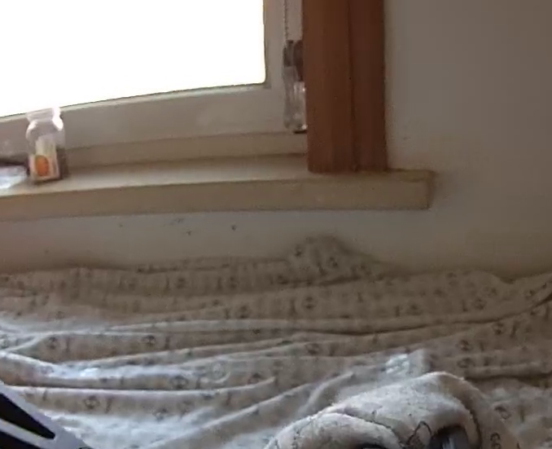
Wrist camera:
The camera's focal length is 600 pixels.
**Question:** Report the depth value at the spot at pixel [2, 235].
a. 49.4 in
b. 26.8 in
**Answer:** b. 26.8 in

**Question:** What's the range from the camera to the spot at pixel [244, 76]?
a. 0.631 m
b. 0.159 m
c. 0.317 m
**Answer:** a. 0.631 m

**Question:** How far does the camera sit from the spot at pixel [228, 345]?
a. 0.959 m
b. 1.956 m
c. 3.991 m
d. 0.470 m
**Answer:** d. 0.470 m

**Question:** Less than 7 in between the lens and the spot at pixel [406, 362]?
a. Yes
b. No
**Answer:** b. No

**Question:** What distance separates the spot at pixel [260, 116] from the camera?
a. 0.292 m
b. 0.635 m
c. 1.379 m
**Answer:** b. 0.635 m

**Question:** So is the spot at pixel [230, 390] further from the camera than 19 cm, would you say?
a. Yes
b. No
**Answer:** a. Yes

